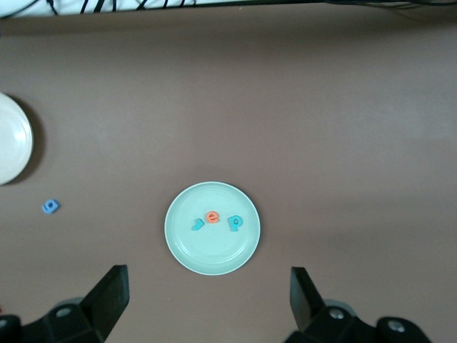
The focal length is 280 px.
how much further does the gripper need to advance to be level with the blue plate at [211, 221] About 16.5 inches along the axis.
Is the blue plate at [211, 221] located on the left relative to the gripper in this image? Yep
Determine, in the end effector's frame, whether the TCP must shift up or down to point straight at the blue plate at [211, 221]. Move down.
